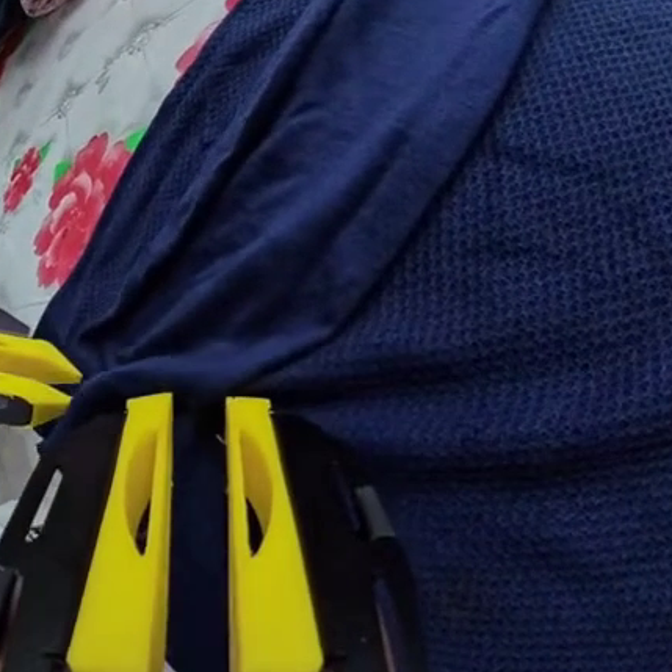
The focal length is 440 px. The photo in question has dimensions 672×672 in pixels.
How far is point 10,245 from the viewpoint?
32.4 centimetres

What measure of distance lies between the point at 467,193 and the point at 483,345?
0.050m

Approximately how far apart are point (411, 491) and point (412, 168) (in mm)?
109

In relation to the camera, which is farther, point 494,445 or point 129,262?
point 129,262

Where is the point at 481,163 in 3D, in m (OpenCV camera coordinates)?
(0.052, -0.058, 0.147)

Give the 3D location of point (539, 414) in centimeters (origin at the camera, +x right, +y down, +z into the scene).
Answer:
(6.0, 2.0, 12.4)

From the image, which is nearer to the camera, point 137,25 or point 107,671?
point 107,671

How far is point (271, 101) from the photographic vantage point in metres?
0.188

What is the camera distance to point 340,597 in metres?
0.067

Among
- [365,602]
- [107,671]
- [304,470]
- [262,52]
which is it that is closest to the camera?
[107,671]

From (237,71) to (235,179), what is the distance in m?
0.078

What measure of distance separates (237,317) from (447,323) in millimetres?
82

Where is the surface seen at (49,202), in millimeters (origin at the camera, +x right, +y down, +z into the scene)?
(-228, -123, 307)

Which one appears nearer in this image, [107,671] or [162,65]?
[107,671]

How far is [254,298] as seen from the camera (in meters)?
0.173

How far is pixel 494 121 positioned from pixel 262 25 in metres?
0.141

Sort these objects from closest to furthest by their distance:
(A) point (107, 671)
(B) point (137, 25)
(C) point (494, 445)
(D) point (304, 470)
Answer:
1. (A) point (107, 671)
2. (D) point (304, 470)
3. (C) point (494, 445)
4. (B) point (137, 25)

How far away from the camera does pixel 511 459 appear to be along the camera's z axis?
12.5 centimetres

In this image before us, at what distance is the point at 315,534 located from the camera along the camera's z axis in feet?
0.254

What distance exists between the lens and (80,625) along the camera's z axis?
0.159 feet

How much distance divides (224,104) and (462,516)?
21.8 cm

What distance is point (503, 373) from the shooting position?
5.18 inches

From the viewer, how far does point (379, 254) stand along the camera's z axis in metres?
0.157
